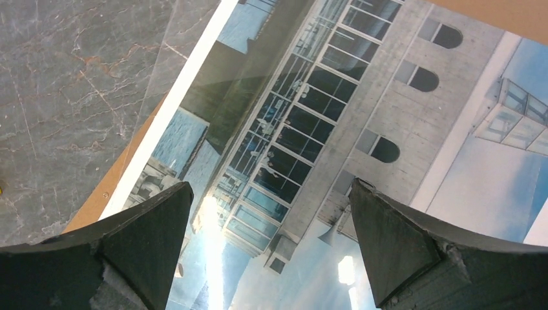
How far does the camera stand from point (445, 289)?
67mm

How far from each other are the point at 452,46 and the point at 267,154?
0.158m

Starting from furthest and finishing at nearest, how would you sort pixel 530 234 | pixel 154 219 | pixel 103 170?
pixel 103 170, pixel 530 234, pixel 154 219

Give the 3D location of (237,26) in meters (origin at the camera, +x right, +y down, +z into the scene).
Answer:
(-0.030, -0.110, 0.236)

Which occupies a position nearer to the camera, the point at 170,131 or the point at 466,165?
the point at 466,165

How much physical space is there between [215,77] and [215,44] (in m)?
0.029

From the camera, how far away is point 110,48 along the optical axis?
0.261 meters

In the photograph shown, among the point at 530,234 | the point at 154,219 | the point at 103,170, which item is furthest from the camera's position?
the point at 103,170

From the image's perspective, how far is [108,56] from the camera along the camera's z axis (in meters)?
0.260

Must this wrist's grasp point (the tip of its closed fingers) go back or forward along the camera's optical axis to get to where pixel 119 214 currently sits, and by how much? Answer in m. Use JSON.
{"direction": "back", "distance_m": 0.052}

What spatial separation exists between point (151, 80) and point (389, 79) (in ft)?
0.649

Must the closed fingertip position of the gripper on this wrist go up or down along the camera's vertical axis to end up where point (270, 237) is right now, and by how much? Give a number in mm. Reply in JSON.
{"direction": "down", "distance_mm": 46}

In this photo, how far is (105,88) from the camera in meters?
0.257

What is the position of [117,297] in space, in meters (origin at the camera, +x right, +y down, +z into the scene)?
(-0.044, 0.040, 0.079)

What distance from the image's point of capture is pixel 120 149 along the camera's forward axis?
0.247m

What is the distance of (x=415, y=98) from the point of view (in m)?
0.204

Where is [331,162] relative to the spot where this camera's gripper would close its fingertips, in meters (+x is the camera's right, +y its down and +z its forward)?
(0.046, -0.012, 0.061)

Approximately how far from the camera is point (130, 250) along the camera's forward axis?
0.280ft

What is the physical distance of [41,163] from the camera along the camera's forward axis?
0.261m

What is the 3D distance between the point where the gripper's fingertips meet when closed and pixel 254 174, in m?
0.071

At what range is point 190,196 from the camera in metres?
0.149

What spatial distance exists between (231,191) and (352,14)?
0.170m

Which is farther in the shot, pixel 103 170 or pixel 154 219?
pixel 103 170

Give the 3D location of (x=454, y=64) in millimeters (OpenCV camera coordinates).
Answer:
(133, -67, 202)

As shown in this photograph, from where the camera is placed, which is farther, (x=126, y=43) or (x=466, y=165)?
(x=126, y=43)

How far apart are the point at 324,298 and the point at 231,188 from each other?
10.6cm

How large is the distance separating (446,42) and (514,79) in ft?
0.173
